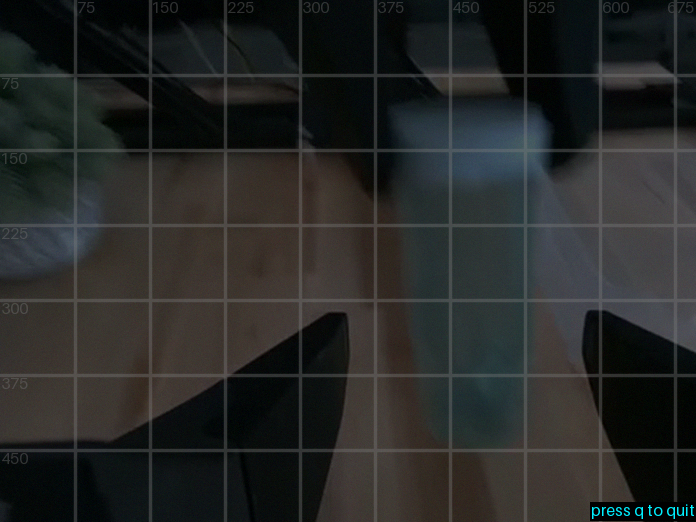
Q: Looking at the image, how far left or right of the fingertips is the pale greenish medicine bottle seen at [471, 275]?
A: Left 0.3 cm
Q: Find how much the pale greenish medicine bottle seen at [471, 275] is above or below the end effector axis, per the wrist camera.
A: Up 1.9 cm
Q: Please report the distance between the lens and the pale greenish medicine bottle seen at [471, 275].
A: 9.0 cm
